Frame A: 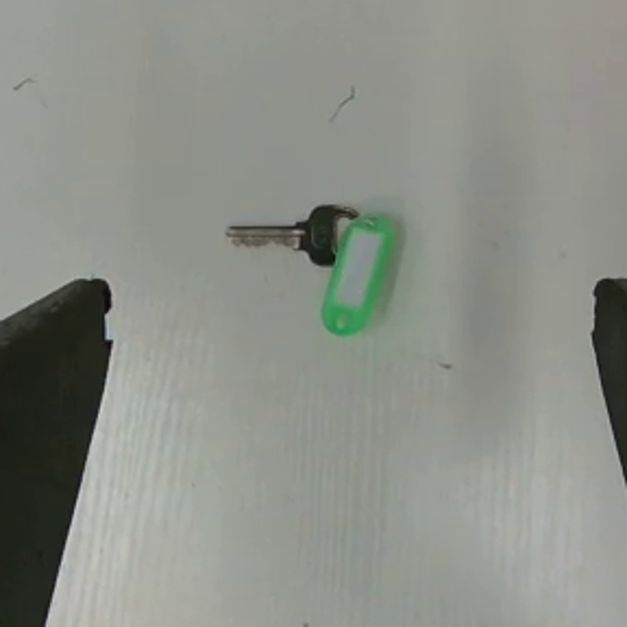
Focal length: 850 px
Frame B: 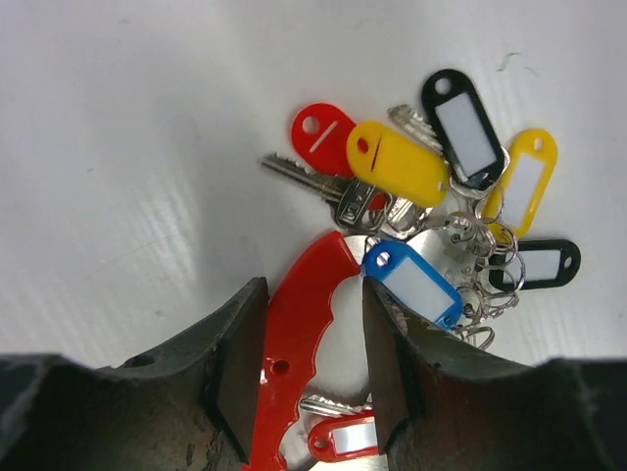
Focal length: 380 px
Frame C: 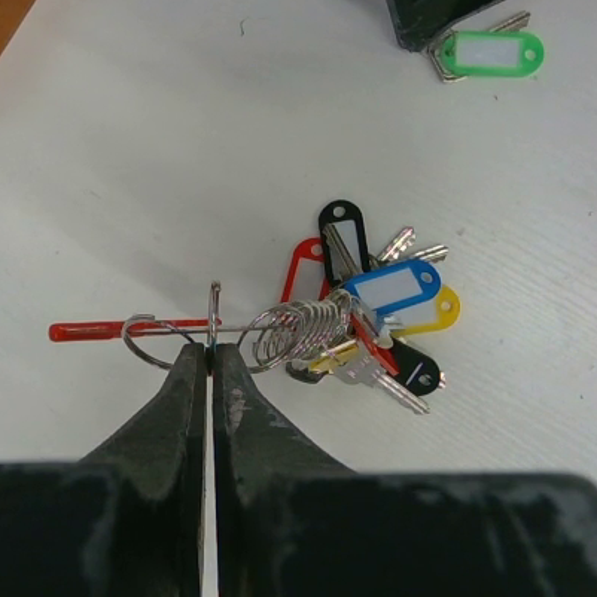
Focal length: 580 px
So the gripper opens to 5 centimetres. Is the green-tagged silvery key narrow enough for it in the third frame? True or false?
true
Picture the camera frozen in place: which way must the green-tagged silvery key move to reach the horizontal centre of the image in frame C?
left
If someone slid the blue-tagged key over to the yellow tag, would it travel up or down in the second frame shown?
up
